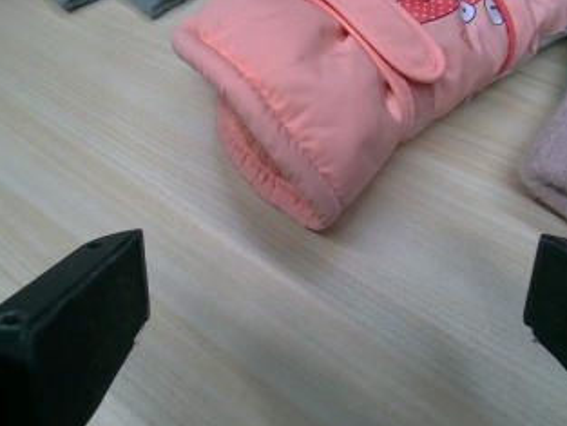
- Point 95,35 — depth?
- 198 millimetres
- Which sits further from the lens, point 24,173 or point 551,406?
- point 24,173
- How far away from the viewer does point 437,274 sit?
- 128 millimetres
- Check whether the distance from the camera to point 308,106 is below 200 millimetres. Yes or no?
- yes
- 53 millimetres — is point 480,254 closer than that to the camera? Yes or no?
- no
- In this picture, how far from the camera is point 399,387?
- 113 millimetres
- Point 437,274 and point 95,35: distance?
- 193 millimetres
